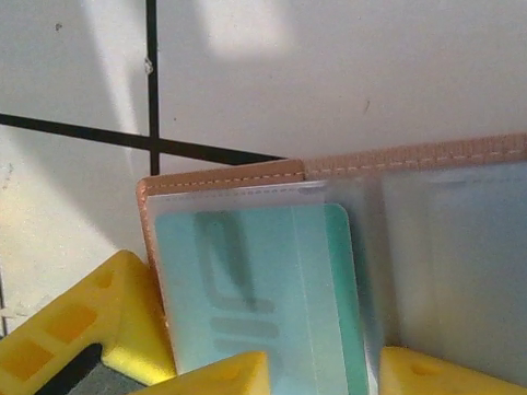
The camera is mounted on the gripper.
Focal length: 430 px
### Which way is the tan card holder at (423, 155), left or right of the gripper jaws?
Right for the tan card holder.

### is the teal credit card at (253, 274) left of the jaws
Yes

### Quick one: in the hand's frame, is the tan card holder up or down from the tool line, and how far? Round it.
Just 2 inches up.

